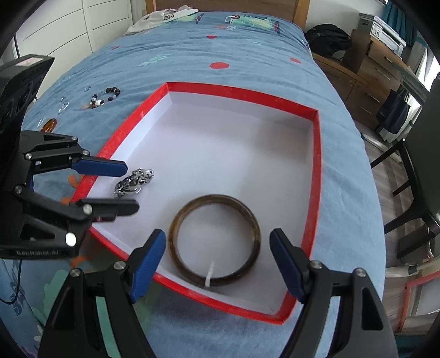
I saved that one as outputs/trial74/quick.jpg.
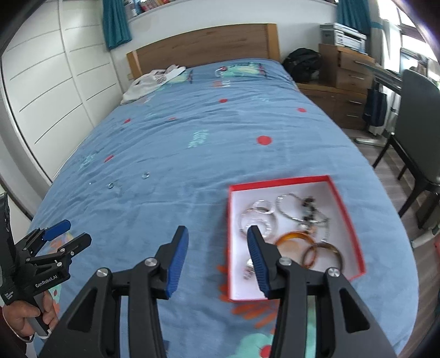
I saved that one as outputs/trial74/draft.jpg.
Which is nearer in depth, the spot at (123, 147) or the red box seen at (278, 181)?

The red box seen at (278, 181).

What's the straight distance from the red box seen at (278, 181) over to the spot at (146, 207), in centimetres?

Approximately 28.1 centimetres.

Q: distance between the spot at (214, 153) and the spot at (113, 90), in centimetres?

Approximately 186.3 centimetres.

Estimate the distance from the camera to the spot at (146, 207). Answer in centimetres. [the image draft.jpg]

Approximately 35.0 centimetres.

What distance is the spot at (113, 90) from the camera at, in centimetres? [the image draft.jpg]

Approximately 145.6 centimetres.

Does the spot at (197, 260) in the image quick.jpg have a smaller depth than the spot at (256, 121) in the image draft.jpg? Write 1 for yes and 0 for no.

1

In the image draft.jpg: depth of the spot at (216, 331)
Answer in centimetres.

Approximately 17.7 centimetres.

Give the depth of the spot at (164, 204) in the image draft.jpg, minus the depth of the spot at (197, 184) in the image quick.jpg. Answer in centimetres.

18.5 centimetres.

